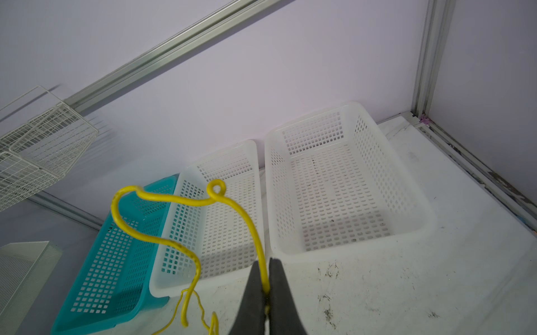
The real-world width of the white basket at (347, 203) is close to 263 mm.
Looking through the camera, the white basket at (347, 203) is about 437 mm away.
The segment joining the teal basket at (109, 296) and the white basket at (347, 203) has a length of 680 mm.
